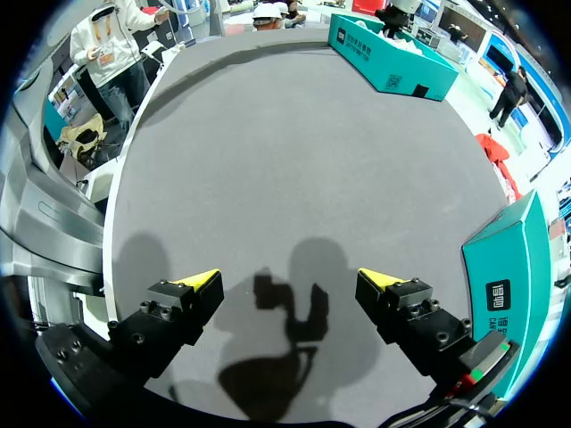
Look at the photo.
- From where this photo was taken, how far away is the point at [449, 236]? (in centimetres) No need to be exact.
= 24
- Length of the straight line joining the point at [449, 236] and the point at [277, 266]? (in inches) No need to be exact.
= 11
